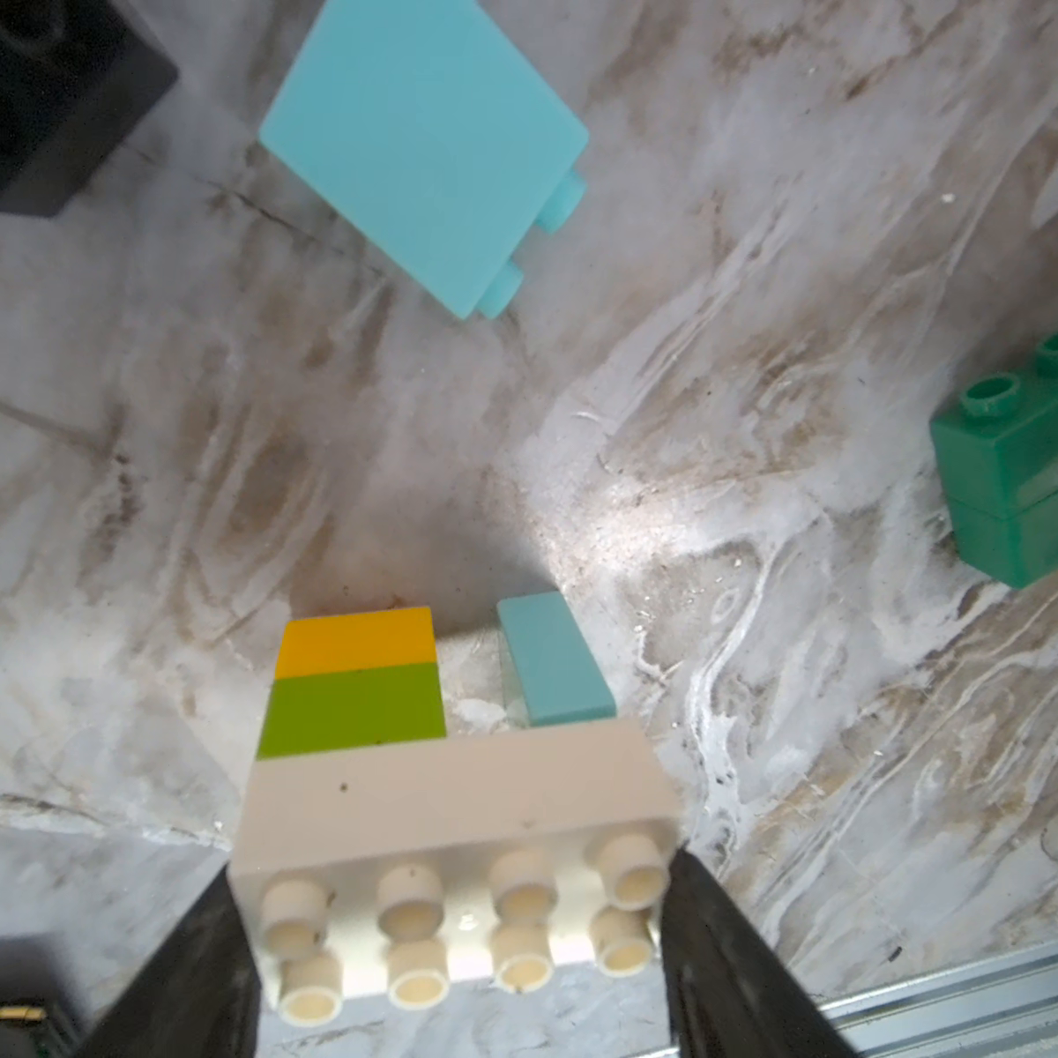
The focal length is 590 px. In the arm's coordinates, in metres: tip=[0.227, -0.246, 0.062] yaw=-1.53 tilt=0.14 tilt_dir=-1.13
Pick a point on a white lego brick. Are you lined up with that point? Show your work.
White lego brick: pixel (452, 806)
Spot straight below the gripper: (463, 886)
Gap right in the picture ≈ -0.002 m
Gap up in the picture ≈ 0.018 m
Picture right, in the arm's axes = (cos(yaw), sin(yaw)) = (cos(-1.53), sin(-1.53)) = (0.041, -0.999)
Picture up, in the arm's axes = (-sin(yaw), cos(yaw)) = (0.999, 0.041)
Move = gap right × picture right + gap up × picture up = -0.002 × (0.041, -0.999) + 0.018 × (0.999, 0.041) = (0.018, 0.003) m
Goal = tip + move = (0.227, -0.246) + (0.018, 0.003) = (0.245, -0.243) m
Length of the move = √(0.018² + 0.003²) = 0.018 m
Lined up (within 0.02 m)? 0.018 < 0.02, so yes
